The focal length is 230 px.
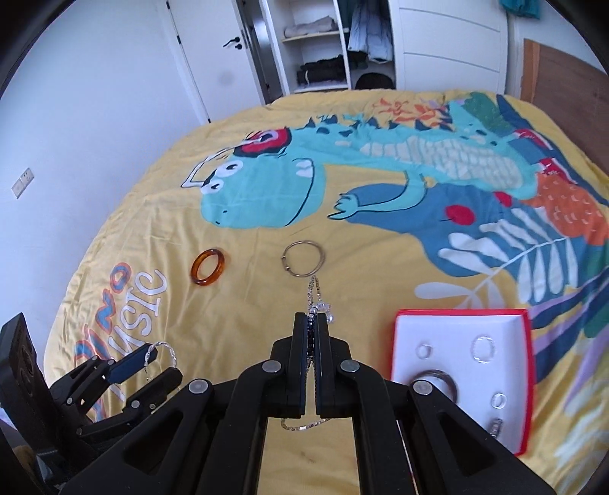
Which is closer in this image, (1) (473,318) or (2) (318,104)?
(1) (473,318)

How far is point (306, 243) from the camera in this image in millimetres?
402

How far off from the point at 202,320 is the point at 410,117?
82.9 centimetres

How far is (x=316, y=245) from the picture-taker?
1.297ft

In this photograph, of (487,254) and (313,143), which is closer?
(487,254)

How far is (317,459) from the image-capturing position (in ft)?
0.676

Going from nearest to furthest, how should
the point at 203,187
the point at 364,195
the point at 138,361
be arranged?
the point at 138,361
the point at 364,195
the point at 203,187

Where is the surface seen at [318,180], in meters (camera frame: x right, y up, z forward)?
(0.019, 0.175, 0.498)

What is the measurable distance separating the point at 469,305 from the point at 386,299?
0.415 ft

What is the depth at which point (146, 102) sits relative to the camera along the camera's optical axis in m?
1.250

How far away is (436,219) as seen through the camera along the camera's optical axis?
37.3cm

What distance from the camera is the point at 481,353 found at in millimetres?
235

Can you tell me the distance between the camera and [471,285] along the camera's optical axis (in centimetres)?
29.1

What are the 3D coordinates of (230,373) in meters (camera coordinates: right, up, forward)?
(-0.112, -0.161, 0.293)

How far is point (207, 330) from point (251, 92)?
5.863ft

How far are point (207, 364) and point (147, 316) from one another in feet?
0.592

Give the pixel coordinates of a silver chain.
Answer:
[313,293]

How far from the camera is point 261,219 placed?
45.5 centimetres
